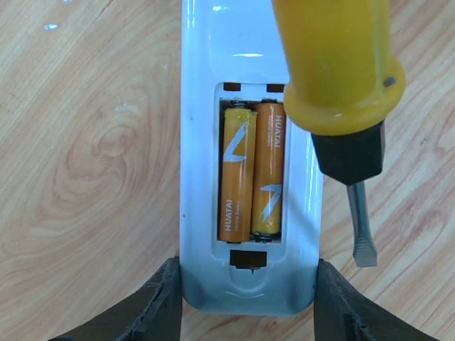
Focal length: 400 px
Prompt: Suppose the robot is aiming for the screwdriver handle at (335,64) but is positioned above the remote at (225,46) by mistake. To fix this, should it move right or left?
Response: Right

Prompt: Seen from the camera, does reaching the remote at (225,46) from its right put the hand between the screwdriver handle at (335,64) and the remote at (225,46)?
Response: Yes

